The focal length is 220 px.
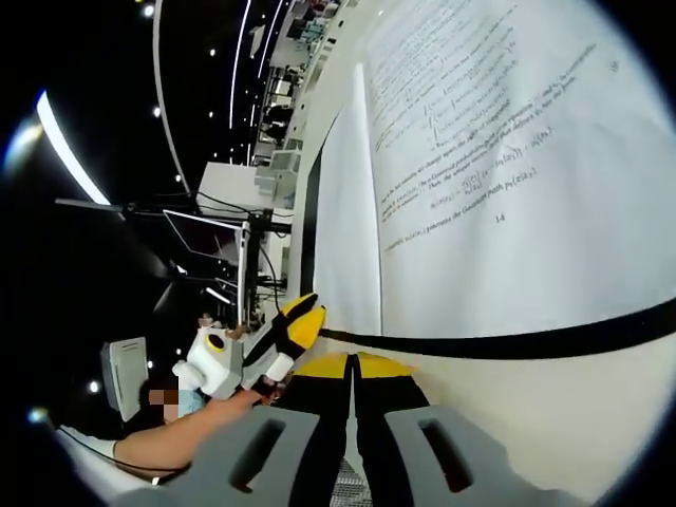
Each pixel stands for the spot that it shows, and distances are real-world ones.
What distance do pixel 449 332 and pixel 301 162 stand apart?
698 mm

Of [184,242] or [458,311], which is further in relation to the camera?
[184,242]

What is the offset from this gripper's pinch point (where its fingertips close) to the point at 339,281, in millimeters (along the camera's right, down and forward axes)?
(-10, -42, 64)

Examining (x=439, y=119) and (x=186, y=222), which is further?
(x=186, y=222)

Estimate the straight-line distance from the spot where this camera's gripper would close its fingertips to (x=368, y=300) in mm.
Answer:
38

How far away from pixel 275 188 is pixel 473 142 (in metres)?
4.029

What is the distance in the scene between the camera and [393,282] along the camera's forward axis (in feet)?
0.353

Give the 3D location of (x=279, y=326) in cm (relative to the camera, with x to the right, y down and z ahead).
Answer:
(-8.3, 8.5, 25.7)

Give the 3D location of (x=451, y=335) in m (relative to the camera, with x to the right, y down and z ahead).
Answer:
(0.038, 0.028, 0.071)

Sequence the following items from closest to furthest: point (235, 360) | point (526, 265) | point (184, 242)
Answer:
point (526, 265) → point (235, 360) → point (184, 242)

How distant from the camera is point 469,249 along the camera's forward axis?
2.60 inches

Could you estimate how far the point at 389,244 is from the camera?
115 mm

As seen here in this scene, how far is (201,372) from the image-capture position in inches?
7.37

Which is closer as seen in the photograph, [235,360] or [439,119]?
[439,119]

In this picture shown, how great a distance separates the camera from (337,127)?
0.279 meters

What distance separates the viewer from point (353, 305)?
15.5 cm

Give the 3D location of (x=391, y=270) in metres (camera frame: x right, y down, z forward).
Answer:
(0.022, 0.006, 0.111)

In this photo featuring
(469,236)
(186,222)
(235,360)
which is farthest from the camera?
(186,222)

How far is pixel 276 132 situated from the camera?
4.256 m

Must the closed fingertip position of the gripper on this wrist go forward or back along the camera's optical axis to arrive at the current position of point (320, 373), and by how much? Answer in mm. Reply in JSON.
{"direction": "back", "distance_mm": 38}

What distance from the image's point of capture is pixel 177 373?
0.169m

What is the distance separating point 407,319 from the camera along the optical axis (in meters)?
0.094

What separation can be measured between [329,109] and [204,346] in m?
0.466

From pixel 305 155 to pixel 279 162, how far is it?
281.4cm

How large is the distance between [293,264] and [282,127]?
494.2 centimetres

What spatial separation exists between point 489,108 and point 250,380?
0.297 metres

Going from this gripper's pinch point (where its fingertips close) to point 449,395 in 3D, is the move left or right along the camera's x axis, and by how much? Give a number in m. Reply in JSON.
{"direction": "right", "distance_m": 0.039}
